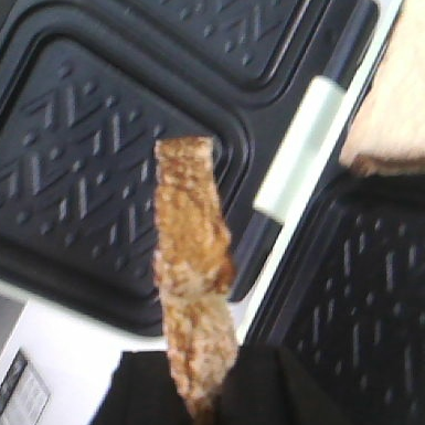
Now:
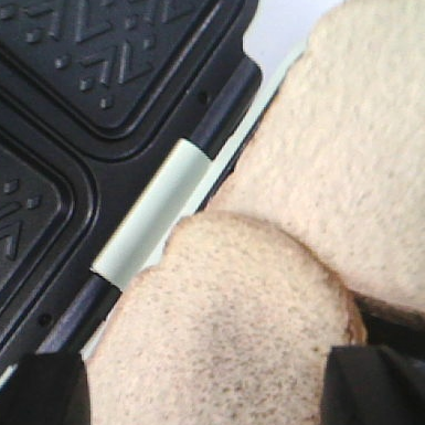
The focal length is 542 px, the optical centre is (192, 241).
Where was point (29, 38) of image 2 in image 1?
[182, 14]
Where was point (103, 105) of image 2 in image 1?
[245, 61]
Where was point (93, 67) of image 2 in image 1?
[233, 30]
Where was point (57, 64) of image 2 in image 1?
[206, 32]
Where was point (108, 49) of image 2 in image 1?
[243, 11]
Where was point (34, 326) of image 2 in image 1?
hidden
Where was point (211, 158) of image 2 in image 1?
[345, 86]
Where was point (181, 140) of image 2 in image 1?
[315, 77]
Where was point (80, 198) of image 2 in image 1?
[236, 144]
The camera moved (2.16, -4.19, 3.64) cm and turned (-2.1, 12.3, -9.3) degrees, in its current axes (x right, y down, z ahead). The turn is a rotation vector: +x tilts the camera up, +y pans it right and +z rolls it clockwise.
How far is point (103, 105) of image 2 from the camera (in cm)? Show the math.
Same point in image 1: (245, 61)
Lens distortion: small
With the camera's turn undone = (245, 61) rotated by (2.1, -12.3, 9.3) degrees = (159, 41)
Parallax in y = 41 - 105 = -64 px
Pixels from centre = 41 - 241 = -200 px
Depth = (focal length × move down - pixels from centre × move ahead) / parallax = (542 × (-4.19) - (-200) × 3.64) / (-64) = (-2270.98 - (-728)) / (-64) = -1542.98 / (-64) = 24.1 cm
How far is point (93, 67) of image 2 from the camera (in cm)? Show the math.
Same point in image 1: (233, 30)
Lens distortion: small
With the camera's turn undone = (233, 30) rotated by (2.1, -12.3, 9.3) degrees = (152, 7)
Parallax in y = 7 - 67 = -60 px
Pixels from centre = 7 - 241 = -234 px
Depth = (focal length × move down - pixels from centre × move ahead) / parallax = (542 × (-4.19) - (-234) × 3.64) / (-60) = (-2270.98 - (-851.76)) / (-60) = -1419.22 / (-60) = 23.7 cm
